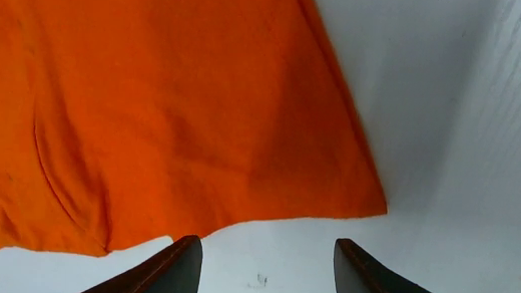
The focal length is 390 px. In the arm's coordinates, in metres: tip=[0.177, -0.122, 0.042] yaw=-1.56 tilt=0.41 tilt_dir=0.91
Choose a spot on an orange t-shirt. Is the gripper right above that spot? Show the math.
Orange t-shirt: pixel (166, 84)
Where the gripper would land: (293, 199)
Gap right in the picture: about -0.054 m
Gap up in the picture: about 0.046 m
Picture right, in the arm's axes = (cos(yaw), sin(yaw)) = (cos(-1.56), sin(-1.56)) = (0.011, -1.000)
Picture up, in the arm's axes = (-sin(yaw), cos(yaw)) = (1.000, 0.011)
Move = gap right * picture right + gap up * picture up = -0.054 * (0.011, -1.000) + 0.046 * (1.000, 0.011) = (0.045, 0.055) m
Target = tip + move = (0.177, -0.122) + (0.045, 0.055) = (0.222, -0.067) m
Distance to move = sqrt(0.045^2 + 0.055^2) = 0.071 m
Lined up (within 0.02 m)? 0.071 >= 0.02, so no
